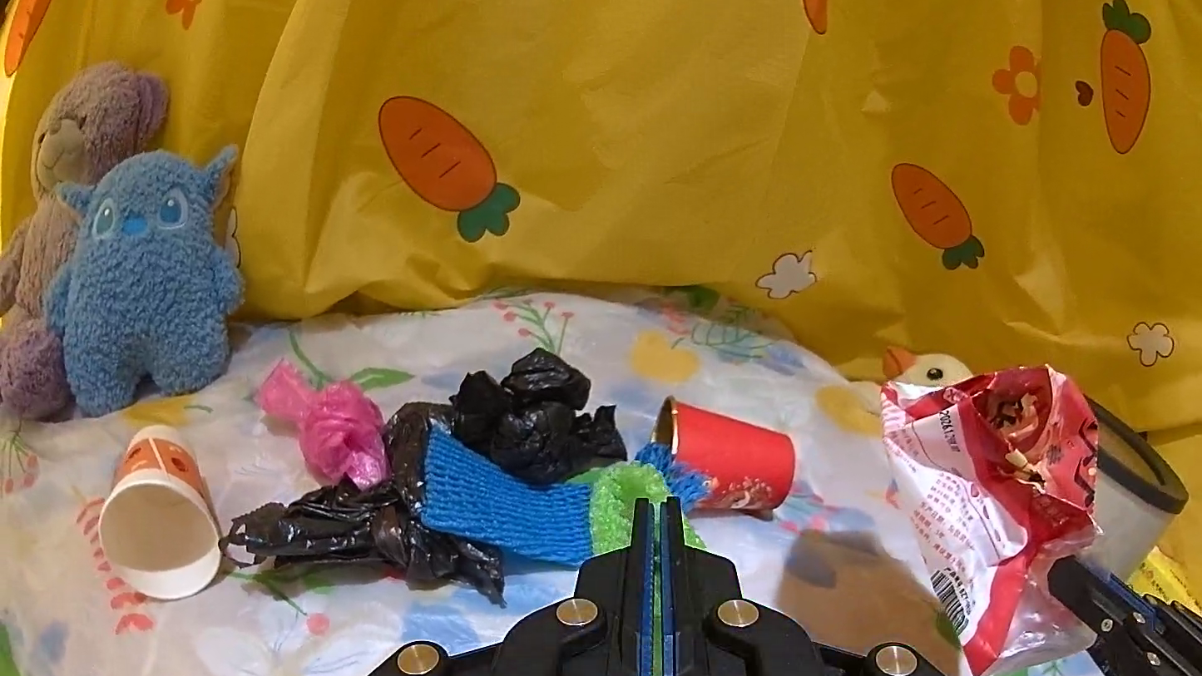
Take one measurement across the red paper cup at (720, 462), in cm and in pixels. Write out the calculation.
Physical size ≈ 5.8 cm
Edge pixels: (706, 508), (735, 419)
Apparent size = √((735 − 706)² + (508 − 419)²) = 94 px
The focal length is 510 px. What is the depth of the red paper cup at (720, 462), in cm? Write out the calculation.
Distance = focal length × physical size / apparent size = 510 × 5.8 / 94 = 31.5 cm
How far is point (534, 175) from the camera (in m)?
0.417
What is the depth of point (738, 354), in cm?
49.6
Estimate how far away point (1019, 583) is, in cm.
15.4
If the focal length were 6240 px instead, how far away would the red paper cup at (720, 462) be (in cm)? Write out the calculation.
Distance = focal length × physical size / apparent size = 6240 × 5.8 / 94 = 385.0 cm
